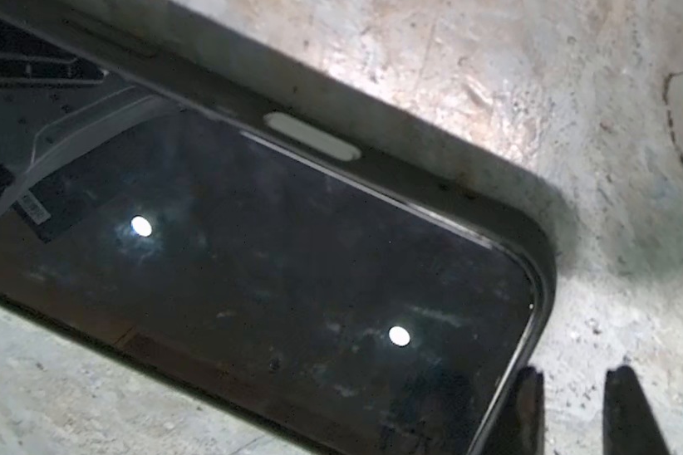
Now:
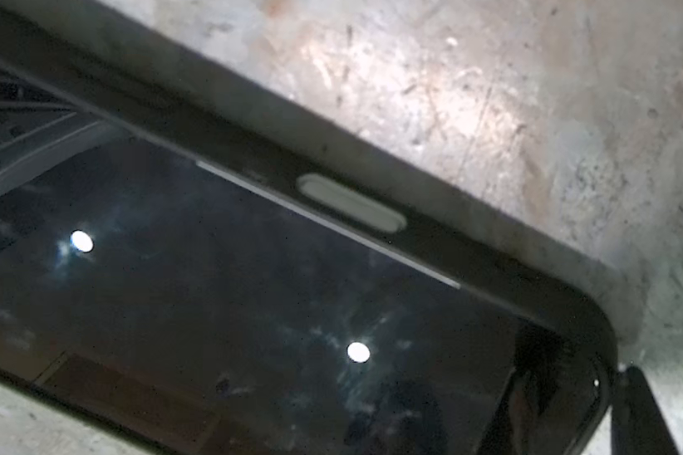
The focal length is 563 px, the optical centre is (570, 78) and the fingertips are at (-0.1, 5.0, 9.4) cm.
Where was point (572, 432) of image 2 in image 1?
[515, 344]
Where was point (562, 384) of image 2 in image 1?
[502, 296]
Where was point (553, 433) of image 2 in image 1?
[499, 344]
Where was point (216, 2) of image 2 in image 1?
out of view
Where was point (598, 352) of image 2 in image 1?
[533, 266]
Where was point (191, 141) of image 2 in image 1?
[169, 83]
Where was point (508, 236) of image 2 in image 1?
[456, 161]
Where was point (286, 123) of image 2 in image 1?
[261, 67]
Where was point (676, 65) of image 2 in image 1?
out of view
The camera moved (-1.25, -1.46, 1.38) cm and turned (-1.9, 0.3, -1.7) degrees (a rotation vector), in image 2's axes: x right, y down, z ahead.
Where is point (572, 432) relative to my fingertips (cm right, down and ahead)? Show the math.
In image 1: (515, 344)
Lens distortion: small
Without the rotation = (515, 344) rotated by (1.9, -0.3, 1.7) degrees = (505, 320)
Shift in y = 320 − 432 = -112 px
Pixels from centre = 320 − 78 = 242 px
Depth = (focal length × move down − pixels from centre × move ahead) / shift = (563 × (-1.46) − 242 × 1.38) / (-112) = (-821.98 − 333.96) / (-112) = -1155.94 / (-112) = 10.3 cm
Right of the camera ≈ 0.0 cm
Down from the camera ≈ 6.1 cm
Offset = (right, down, depth) − fingertips = (0.0, 6.1, 10.3) − (-0.1, 5.0, 9.4) = (0.1, 1.1, 0.9) cm
Would the fingertips close on that exact spot? maybe
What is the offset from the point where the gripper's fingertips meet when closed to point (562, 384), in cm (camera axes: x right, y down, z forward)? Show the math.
In image 1: (502, 296)
Lens distortion: small
Without the rotation = (502, 296) rotated by (1.9, -0.3, 1.7) degrees = (494, 273)
Shift in y = 273 − 384 = -111 px
Pixels from centre = 273 − 78 = 195 px
Depth = (focal length × move down − pixels from centre × move ahead) / shift = (563 × (-1.46) − 195 × 1.38) / (-111) = (-821.98 − 269.1) / (-111) = -1091.08 / (-111) = 9.8 cm
Right of the camera ≈ -0.1 cm
Down from the camera ≈ 5.0 cm
Offset = (right, down, depth) − fingertips = (-0.1, 5.0, 9.8) − (-0.1, 5.0, 9.4) = (0.0, 0.0, 0.4) cm
Would the fingertips close on that exact spot? yes
